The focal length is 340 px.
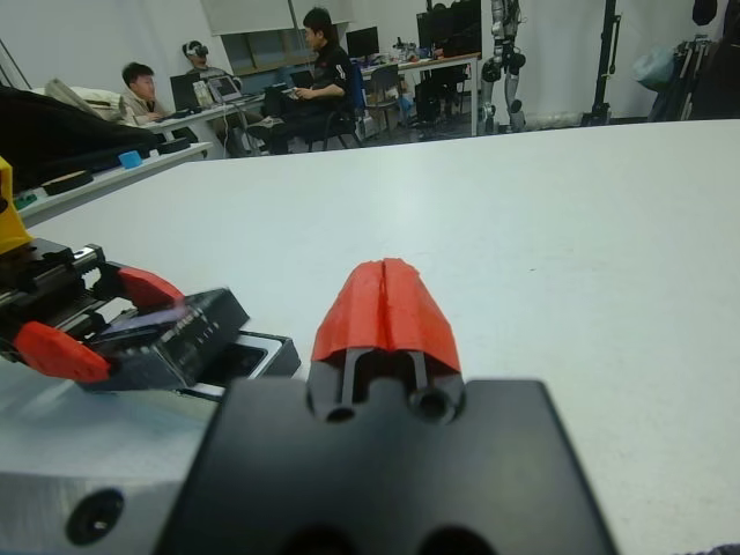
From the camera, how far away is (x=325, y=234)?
1.245 ft

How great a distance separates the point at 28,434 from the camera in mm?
195

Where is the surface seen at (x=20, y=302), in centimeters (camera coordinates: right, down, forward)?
(-19.8, 0.2, 18.4)

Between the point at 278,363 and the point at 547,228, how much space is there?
25.7 cm

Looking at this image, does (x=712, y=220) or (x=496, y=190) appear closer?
(x=712, y=220)

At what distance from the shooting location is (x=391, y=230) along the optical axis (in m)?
0.357

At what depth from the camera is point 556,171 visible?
0.432m

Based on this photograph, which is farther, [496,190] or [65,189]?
[65,189]

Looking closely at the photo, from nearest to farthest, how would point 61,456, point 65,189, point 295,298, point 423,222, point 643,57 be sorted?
point 61,456 → point 295,298 → point 423,222 → point 65,189 → point 643,57

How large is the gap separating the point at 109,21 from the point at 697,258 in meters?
3.809

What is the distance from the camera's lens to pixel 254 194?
0.570 m

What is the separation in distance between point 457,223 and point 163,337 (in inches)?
10.76

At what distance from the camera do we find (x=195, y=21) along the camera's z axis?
9.960ft

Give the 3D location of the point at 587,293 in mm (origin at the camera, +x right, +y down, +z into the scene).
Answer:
(133, -4, 222)

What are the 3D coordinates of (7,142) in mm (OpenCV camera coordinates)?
(-1003, -421, 883)

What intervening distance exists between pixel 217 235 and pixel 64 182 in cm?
84.4

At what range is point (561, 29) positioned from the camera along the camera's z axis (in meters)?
2.474

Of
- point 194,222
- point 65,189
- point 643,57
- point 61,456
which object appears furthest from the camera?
point 643,57

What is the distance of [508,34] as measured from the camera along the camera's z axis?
2200 mm

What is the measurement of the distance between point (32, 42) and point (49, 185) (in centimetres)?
231.6

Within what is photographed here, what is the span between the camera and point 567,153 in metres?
0.493

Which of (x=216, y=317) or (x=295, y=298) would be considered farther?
(x=295, y=298)

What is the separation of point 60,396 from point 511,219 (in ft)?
1.256
